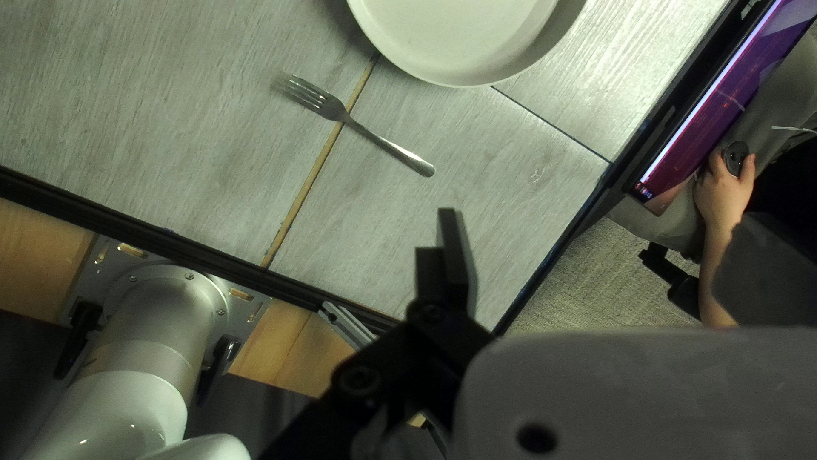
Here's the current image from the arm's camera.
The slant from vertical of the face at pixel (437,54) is 87°.
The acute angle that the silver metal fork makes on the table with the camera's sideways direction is 33°.
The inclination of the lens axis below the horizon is 63°.
